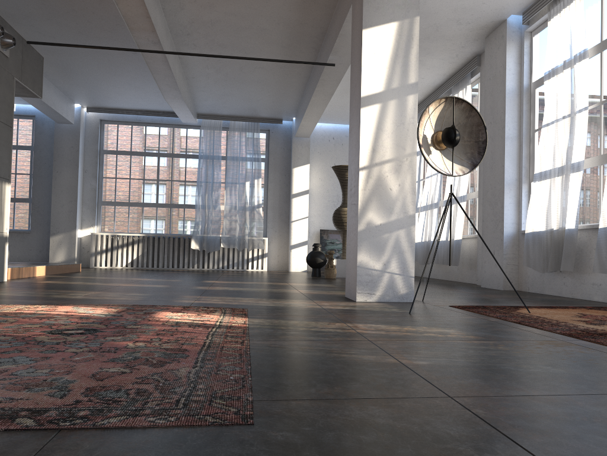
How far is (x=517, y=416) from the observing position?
149cm

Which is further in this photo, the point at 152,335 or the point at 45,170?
the point at 45,170

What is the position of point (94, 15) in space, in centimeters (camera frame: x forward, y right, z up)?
(790, -348, 337)

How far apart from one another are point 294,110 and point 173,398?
11828mm

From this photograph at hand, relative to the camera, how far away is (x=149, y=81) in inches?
431

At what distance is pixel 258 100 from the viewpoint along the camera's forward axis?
12106 mm

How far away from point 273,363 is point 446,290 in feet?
18.2

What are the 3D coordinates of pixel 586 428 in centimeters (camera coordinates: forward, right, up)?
(140, 69, -50)

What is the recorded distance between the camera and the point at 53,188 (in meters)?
12.8

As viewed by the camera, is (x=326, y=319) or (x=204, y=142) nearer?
(x=326, y=319)

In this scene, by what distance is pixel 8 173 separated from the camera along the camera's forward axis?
693 centimetres

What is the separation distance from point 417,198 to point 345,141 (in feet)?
10.6

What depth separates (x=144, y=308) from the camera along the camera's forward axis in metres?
3.87

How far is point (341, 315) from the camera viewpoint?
3905 millimetres

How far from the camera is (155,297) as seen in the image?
16.7ft

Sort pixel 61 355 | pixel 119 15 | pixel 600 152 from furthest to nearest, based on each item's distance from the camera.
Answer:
pixel 119 15 > pixel 600 152 > pixel 61 355

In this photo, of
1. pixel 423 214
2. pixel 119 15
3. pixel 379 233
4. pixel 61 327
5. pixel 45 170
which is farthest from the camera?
pixel 45 170

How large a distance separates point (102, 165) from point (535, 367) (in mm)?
13086

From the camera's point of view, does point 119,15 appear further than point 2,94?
Yes

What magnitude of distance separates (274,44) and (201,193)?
18.5 ft

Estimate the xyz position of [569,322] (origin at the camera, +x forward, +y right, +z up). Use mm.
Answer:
(3792, 1760, -596)

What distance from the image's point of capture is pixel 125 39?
8.78 metres

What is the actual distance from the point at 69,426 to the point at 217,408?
1.24 ft
